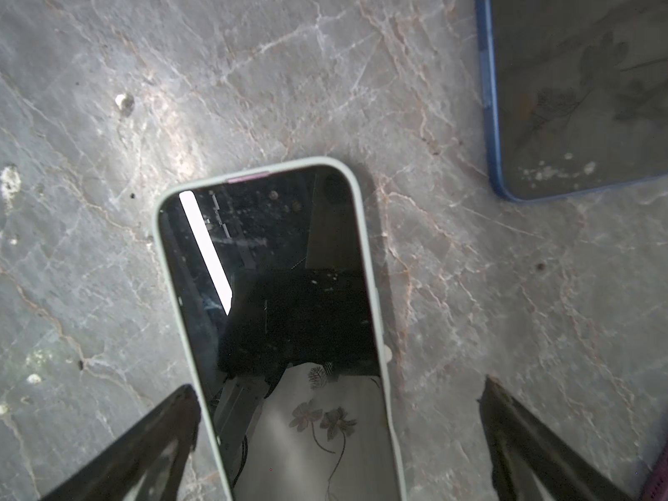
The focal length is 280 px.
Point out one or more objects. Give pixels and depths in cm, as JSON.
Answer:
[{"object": "case", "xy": [299, 163], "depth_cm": 9.6}, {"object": "phone", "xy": [272, 304], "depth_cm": 10.8}]

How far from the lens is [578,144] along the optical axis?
0.10 meters

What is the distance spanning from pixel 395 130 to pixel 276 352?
92mm

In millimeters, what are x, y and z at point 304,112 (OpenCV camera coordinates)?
(-11, -48, 103)

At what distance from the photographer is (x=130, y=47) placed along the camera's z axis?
98mm

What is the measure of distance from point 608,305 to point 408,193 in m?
0.10

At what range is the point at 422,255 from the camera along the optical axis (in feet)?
0.37

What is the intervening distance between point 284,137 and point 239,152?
18 millimetres

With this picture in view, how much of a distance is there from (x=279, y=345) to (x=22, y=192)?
11.1 centimetres

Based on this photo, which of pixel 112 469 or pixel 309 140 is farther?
pixel 309 140

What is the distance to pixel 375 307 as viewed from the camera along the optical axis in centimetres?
10.6

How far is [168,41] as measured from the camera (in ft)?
0.32

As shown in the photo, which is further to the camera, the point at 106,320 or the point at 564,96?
the point at 106,320

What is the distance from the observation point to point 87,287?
11.5 centimetres

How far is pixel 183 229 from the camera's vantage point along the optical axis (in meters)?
0.10

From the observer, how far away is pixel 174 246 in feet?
0.33

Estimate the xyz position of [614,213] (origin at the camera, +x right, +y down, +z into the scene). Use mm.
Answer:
(112, -14, 111)
